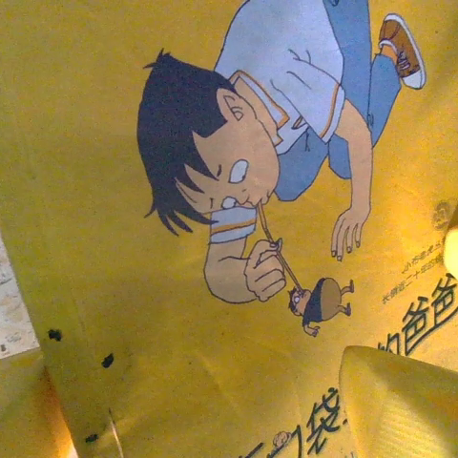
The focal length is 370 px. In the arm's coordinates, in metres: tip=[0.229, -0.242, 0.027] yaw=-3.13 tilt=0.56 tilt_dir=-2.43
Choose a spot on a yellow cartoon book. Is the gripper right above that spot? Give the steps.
Yellow cartoon book: pixel (230, 183)
Where the gripper would land: (213, 364)
Error right in the image ≈ 0.003 m
Error up in the image ≈ 0.045 m
Image right, in the arm's axes = (cos(yaw), sin(yaw)) = (cos(-3.13), sin(-3.13)) = (-1.000, -0.012)
Image up, in the arm's axes = (-sin(yaw), cos(yaw)) = (0.012, -1.000)
Move = error right × image right + error up × image up = 0.003 × (-1.000, -0.012) + 0.045 × (0.012, -1.000) = (-0.002, -0.045) m
New position = tip + move = (0.229, -0.242) + (-0.002, -0.045) = (0.227, -0.287) m
Distance to move = √((-0.002)² + (-0.045)²) = 0.045 m
Lined up (within 0.02 m)? 0.045 ≥ 0.02, so no
